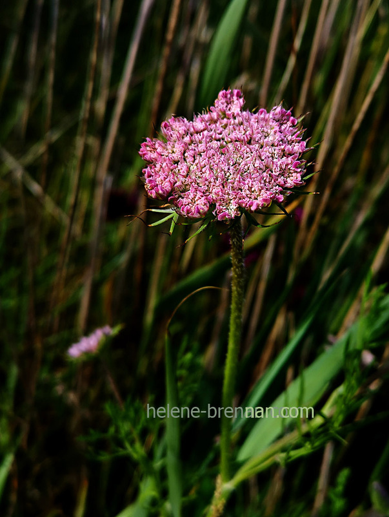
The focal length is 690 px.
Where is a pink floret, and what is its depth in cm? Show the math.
Position in the image: (224, 159)
Endpoints: (143, 174), (306, 145)
Size in pixels = √((306 - 143)² + (174 - 145)²) = 166 px
Physical size ≈ 5.6 cm
Depth = focal length × physical size / size in pixels = 690 × 5.6 / 166 = 23.3 cm
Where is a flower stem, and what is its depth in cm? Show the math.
Position in the image: (231, 342)
Endpoints: (224, 482), (239, 218)
Size in pixels = √((239 - 224)² + (482 - 218)²) = 264 px
Physical size ≈ 9.6 cm
Depth = focal length × physical size / size in pixels = 690 × 9.6 / 264 = 25.1 cm
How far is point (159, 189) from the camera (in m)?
0.23
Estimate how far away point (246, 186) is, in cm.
22.8
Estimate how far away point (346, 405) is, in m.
0.27
